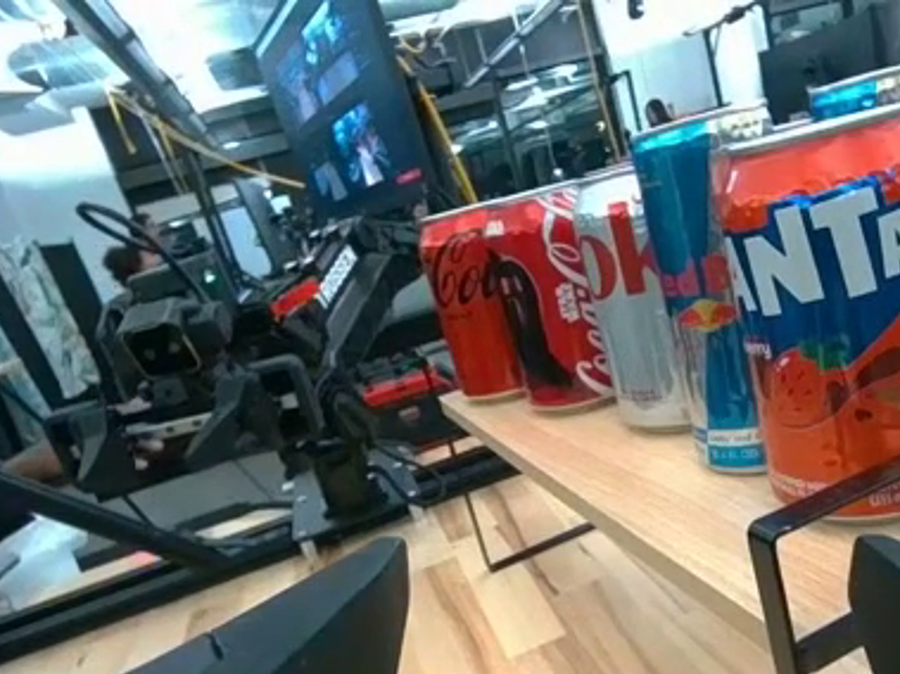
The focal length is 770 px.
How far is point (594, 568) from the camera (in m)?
0.573
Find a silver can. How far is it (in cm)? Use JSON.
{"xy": [611, 221], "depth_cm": 33.6}
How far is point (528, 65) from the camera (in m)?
4.991
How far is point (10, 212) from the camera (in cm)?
445.0
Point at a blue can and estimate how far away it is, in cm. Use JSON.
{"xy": [675, 145], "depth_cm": 27.3}
